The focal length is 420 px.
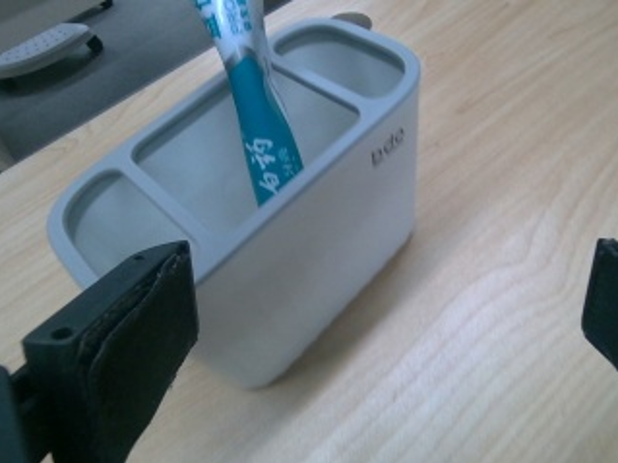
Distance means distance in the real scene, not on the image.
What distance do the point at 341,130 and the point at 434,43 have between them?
23.2 cm

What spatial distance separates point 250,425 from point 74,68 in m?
1.772

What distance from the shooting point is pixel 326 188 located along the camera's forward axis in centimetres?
15.2

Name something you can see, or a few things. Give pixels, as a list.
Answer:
- grey holder (252, 212)

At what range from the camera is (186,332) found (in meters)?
0.088

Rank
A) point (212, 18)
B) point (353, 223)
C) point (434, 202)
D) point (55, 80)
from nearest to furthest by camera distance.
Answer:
1. point (212, 18)
2. point (353, 223)
3. point (434, 202)
4. point (55, 80)

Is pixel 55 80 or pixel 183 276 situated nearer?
pixel 183 276

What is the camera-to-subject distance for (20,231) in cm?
32.3

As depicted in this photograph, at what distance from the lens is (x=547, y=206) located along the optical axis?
0.245 m

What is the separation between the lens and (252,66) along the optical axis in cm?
15.6

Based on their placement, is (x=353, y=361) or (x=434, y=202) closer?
(x=353, y=361)

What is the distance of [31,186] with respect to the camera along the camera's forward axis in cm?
34.9

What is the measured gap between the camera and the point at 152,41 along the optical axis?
1.619 meters

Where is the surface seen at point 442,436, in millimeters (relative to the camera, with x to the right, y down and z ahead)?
(62, 96, 190)

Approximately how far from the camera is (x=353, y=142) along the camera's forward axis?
149 millimetres

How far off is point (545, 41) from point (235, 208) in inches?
11.52

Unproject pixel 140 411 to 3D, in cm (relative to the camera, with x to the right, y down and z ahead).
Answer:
(-2.8, 3.0, 7.3)

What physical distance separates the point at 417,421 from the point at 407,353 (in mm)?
33
